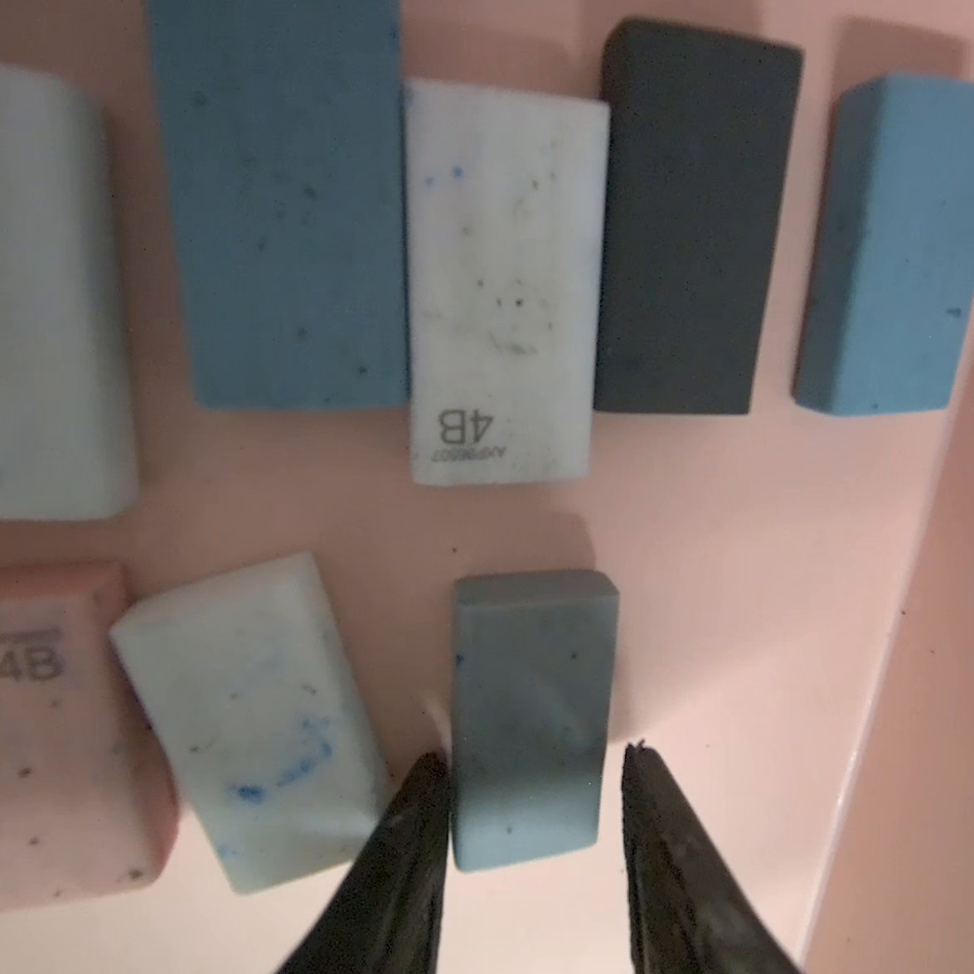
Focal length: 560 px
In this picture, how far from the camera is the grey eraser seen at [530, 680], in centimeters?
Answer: 7.9 centimeters
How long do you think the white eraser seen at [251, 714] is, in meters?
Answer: 0.045 meters
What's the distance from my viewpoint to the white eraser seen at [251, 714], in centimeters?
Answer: 7.6 centimeters
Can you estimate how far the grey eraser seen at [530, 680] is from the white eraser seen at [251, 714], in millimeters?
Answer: 38 millimeters
